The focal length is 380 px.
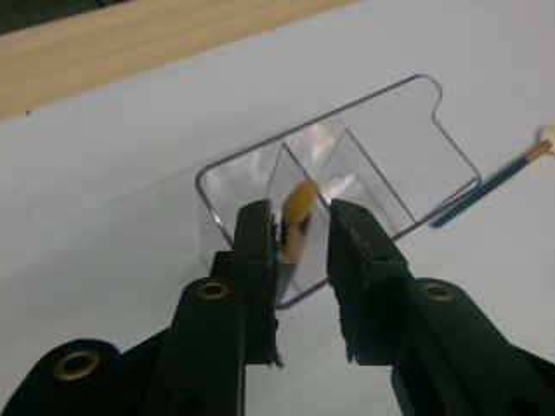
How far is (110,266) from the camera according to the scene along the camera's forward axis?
0.223 meters

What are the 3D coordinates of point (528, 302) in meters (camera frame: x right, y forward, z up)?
(0.172, 0.261, -0.065)

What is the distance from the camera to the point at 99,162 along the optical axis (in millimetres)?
247

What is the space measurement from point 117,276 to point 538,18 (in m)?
0.455

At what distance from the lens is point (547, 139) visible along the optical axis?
0.315 m

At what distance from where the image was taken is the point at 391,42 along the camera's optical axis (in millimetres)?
334

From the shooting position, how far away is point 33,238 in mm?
222

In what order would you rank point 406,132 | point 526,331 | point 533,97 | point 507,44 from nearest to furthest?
point 406,132 < point 526,331 < point 533,97 < point 507,44

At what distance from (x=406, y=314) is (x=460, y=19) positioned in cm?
38.4

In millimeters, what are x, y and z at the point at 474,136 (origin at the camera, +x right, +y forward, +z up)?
(160, 310, 59)

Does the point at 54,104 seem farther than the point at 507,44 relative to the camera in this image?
No

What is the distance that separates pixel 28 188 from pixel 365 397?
0.243 meters

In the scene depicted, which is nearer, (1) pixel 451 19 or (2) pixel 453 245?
(2) pixel 453 245

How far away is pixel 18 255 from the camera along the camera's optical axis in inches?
8.55

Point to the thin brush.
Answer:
[295, 224]

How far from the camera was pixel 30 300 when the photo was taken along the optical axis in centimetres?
20.9

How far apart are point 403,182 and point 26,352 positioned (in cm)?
26.1

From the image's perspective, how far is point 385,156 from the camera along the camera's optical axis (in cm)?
28.6
